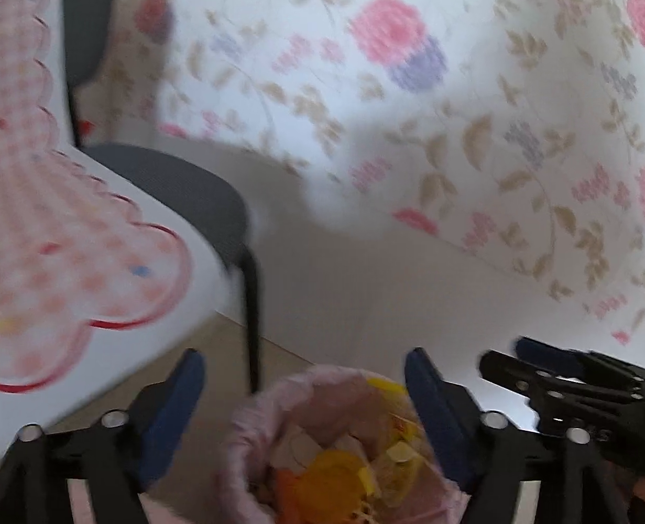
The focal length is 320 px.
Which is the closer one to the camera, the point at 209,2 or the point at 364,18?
the point at 364,18

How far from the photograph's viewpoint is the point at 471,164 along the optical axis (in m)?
0.42

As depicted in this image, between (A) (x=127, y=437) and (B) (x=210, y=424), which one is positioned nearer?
(A) (x=127, y=437)

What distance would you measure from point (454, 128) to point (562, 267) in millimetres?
284

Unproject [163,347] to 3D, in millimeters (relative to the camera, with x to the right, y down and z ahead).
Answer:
(-96, 52, 175)

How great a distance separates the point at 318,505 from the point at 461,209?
0.45m

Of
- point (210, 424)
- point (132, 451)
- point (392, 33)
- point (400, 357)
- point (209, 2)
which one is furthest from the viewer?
point (400, 357)

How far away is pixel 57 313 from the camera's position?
0.14m

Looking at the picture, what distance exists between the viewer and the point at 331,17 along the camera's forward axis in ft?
1.26

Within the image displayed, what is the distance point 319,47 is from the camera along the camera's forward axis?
41.6 centimetres

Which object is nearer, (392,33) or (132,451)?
(132,451)

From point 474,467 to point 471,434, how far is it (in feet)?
0.04

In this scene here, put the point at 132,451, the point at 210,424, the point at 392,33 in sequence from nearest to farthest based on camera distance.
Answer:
1. the point at 132,451
2. the point at 392,33
3. the point at 210,424

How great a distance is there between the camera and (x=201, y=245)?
223 mm

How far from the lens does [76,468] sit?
0.162 feet

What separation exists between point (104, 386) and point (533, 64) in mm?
567

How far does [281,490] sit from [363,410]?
0.531 ft

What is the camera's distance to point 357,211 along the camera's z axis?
52.3 centimetres

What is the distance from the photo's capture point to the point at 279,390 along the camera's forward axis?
0.34 metres

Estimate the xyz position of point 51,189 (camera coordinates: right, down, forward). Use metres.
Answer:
(-0.273, -0.076, 0.236)

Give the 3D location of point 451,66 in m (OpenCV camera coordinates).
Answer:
(0.183, -0.272, 0.365)

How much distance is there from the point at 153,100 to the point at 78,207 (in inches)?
18.80

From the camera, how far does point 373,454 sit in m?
0.41
